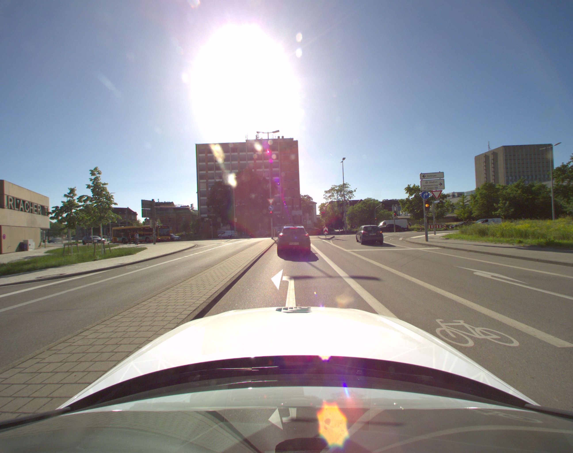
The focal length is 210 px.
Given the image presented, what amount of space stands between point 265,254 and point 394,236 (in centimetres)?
1747

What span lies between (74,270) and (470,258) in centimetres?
1699

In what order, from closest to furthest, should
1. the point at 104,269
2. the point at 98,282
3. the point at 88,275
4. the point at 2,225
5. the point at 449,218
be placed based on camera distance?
the point at 98,282 < the point at 88,275 < the point at 104,269 < the point at 2,225 < the point at 449,218

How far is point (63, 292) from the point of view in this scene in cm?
593

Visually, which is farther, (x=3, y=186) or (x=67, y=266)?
(x=3, y=186)

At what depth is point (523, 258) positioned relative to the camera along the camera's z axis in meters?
8.74

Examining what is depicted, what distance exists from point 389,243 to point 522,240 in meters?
7.17

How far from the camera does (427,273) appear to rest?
664 cm

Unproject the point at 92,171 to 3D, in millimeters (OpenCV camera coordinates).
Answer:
(-13579, -3615, 14743)

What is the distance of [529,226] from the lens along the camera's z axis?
1333 centimetres

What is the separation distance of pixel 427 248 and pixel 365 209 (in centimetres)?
4110

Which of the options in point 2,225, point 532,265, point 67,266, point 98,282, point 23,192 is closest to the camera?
point 98,282

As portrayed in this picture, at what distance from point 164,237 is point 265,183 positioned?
34643mm

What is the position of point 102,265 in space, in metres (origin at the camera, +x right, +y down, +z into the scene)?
(-9.01, 1.90, 10.30)

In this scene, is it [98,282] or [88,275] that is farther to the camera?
[88,275]

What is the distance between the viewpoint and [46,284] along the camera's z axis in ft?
22.9

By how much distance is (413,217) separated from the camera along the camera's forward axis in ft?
181

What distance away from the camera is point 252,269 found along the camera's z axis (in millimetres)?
7745

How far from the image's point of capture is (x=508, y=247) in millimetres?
11054

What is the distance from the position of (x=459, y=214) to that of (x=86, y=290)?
83802 mm

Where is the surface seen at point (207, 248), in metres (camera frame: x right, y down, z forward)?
(-6.69, 1.88, 17.39)

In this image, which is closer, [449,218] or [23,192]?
[23,192]

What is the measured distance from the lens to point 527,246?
1100cm
